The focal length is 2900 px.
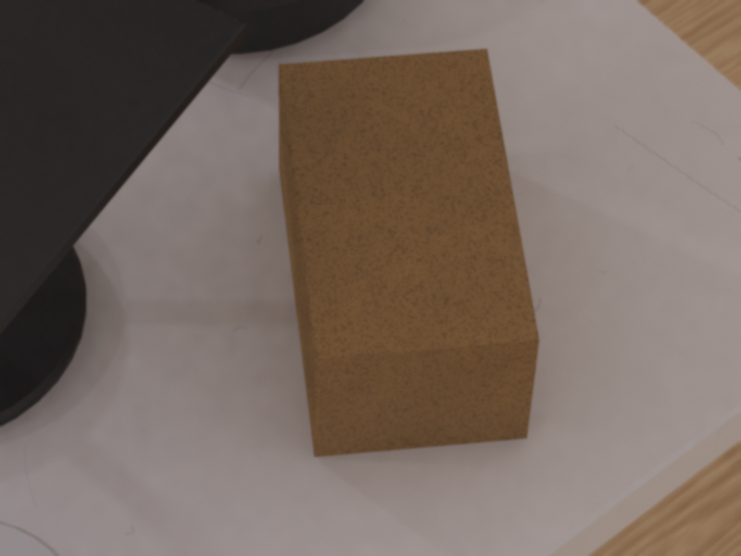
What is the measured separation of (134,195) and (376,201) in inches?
5.11

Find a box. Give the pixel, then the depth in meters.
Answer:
(405, 253), 1.075 meters

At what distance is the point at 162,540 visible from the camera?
108.3cm

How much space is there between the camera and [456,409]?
42.82 inches

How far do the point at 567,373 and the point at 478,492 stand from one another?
6.5 centimetres

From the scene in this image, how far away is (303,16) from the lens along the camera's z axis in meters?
1.203

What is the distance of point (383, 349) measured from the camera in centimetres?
105.0

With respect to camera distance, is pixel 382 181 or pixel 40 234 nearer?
pixel 40 234

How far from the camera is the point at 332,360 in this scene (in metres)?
1.051

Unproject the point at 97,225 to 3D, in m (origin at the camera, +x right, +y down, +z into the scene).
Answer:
(-0.109, -0.021, 1.165)

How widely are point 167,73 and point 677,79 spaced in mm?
271

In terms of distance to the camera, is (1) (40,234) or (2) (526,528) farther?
(2) (526,528)

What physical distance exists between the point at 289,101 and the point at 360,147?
3.5cm

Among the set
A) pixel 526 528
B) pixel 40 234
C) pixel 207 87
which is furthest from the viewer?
pixel 207 87

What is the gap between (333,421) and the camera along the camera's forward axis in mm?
1085

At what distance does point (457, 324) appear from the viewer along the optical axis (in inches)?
41.63

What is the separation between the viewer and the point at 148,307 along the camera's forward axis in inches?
45.00

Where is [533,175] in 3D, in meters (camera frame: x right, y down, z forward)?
(0.066, -0.042, 1.184)
